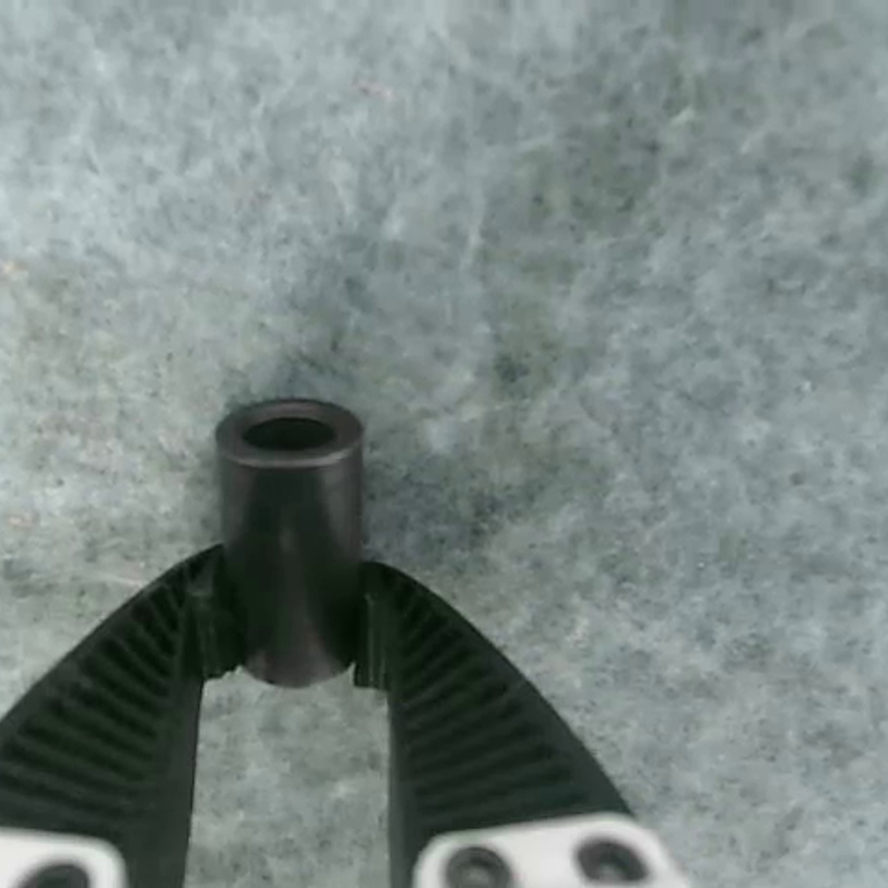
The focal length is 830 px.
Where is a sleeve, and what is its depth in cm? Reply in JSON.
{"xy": [289, 518], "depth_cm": 10.3}
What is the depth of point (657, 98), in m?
0.107
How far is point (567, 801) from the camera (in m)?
0.081
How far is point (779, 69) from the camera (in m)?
0.106
